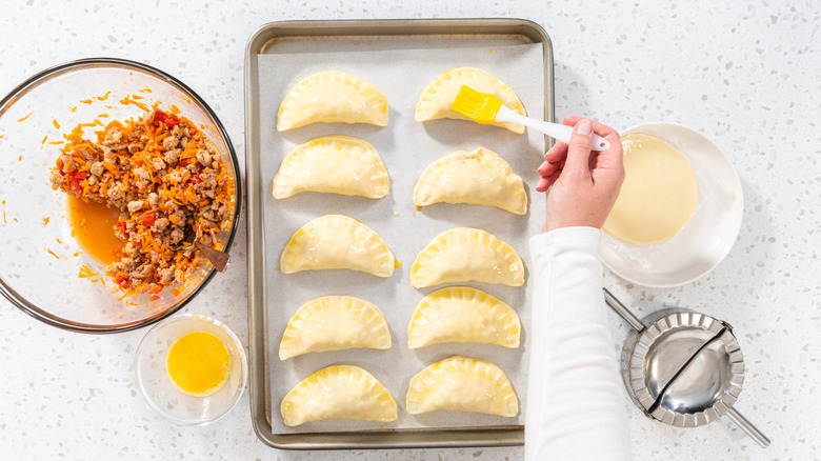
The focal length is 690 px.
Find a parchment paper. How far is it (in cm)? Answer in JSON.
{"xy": [397, 218], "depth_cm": 70.8}
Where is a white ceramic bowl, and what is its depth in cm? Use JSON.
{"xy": [700, 227], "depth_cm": 72.2}
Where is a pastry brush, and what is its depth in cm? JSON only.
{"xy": [501, 113], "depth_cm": 67.0}
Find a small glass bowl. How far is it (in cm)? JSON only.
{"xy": [168, 391], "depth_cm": 71.2}
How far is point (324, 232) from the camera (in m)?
0.693
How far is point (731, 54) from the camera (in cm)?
74.9
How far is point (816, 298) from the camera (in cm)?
75.4
